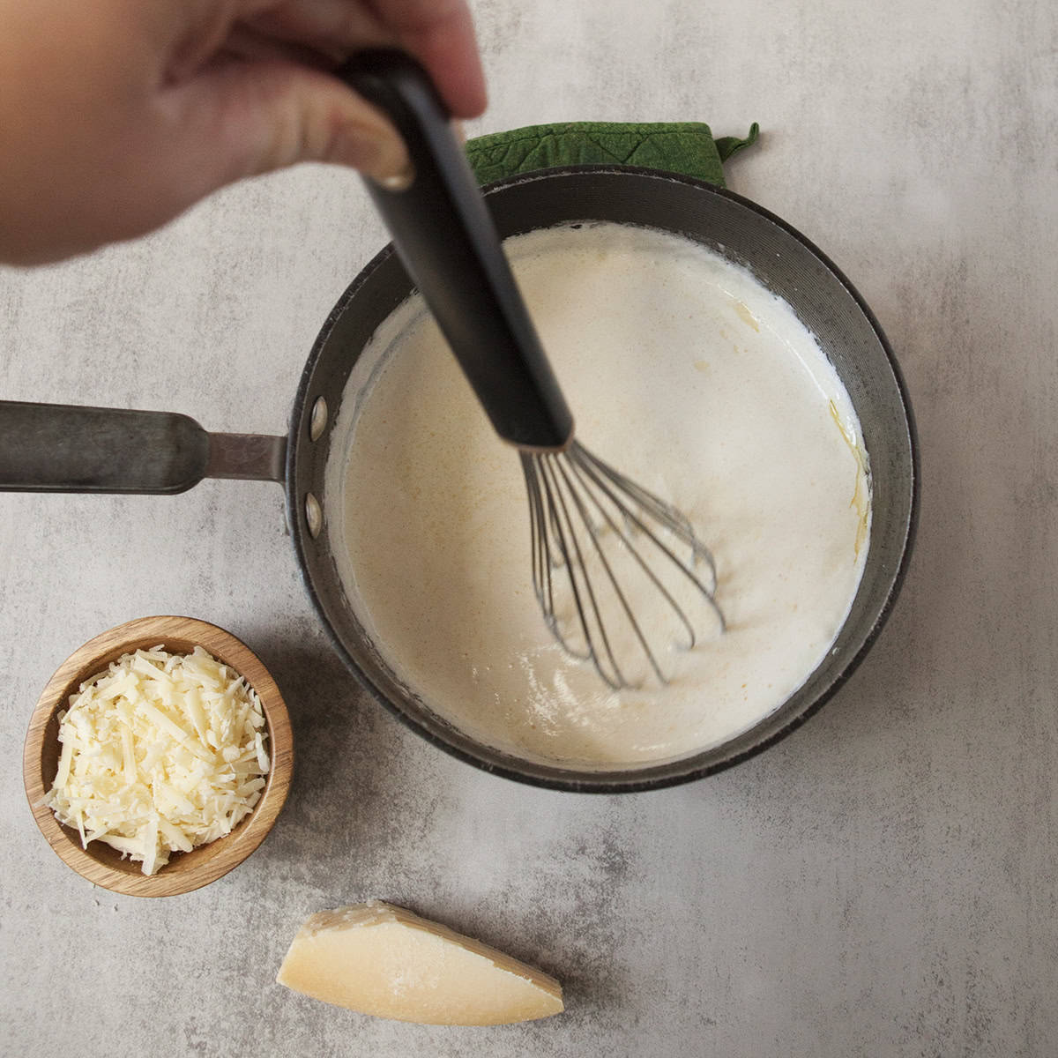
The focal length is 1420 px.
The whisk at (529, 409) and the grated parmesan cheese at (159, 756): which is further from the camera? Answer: the grated parmesan cheese
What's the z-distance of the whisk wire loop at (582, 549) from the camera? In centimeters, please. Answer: about 50.9cm
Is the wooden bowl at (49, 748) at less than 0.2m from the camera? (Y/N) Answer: N
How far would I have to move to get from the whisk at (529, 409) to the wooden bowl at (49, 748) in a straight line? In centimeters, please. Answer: about 23.4cm
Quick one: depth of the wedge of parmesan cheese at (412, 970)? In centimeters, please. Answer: about 50.7cm
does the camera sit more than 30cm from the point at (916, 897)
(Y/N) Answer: Y
